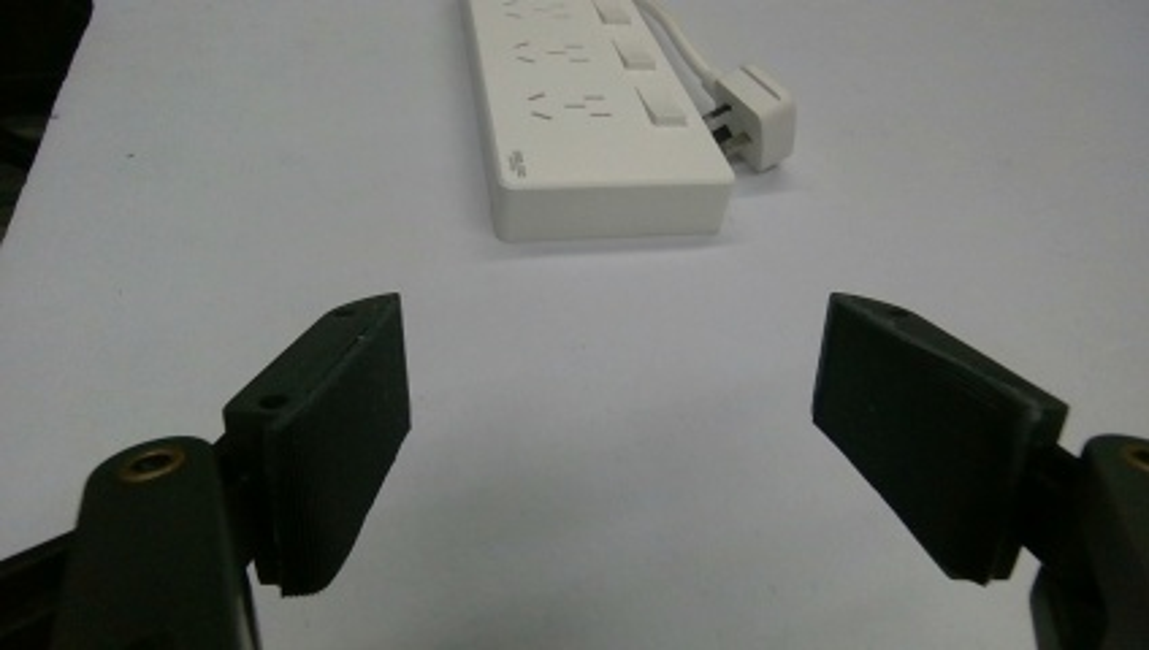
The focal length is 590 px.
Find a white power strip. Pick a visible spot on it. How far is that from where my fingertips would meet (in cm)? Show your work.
Where the fingertips would meet: pixel (627, 359), depth ≈ 11.2 cm
White power strip: pixel (608, 169), depth ≈ 20.6 cm
Ahead = object depth − fingertip depth = 20.6 − 11.2 = 9.4 cm
Right of the fingertips ≈ 0.2 cm
Down from the fingertips ≈ -6.1 cm
Total distance = √(ahead² + right² + down²) = √(9.4² + 0.2² + (-6.1)²) = 11.2 cm
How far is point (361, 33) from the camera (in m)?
0.30
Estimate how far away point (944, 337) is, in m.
0.08
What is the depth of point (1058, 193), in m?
0.27
